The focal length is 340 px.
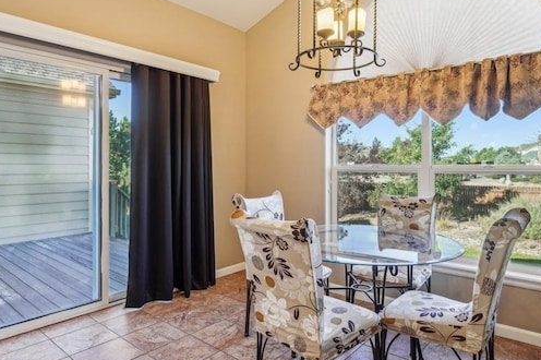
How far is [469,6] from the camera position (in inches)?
104

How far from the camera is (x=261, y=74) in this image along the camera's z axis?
391 cm

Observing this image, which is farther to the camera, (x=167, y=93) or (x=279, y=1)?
(x=279, y=1)

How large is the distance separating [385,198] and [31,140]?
2.81 meters

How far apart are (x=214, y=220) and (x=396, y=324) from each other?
239 cm

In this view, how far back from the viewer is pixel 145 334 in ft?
8.31

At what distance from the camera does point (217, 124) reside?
379 centimetres

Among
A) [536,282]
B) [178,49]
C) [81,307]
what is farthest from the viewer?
[178,49]

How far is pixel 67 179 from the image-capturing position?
285cm

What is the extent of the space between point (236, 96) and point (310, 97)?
96 cm

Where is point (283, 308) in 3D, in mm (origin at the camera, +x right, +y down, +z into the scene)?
(57, 577, 1546)

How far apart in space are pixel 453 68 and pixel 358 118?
832 millimetres

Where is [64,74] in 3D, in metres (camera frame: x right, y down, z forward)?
(-1.64, -0.84, 2.76)

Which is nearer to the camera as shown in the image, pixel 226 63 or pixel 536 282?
pixel 536 282

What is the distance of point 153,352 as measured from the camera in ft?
7.47

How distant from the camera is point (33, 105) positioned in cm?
267

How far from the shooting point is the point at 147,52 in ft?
9.73

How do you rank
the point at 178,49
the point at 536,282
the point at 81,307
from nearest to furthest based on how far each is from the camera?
the point at 536,282
the point at 81,307
the point at 178,49

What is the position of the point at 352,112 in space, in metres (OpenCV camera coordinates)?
(0.75, -0.61, 3.14)

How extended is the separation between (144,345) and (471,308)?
204 centimetres

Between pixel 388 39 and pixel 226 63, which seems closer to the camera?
pixel 388 39

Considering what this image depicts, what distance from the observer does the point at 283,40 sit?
3.68m

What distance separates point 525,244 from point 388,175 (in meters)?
1.14
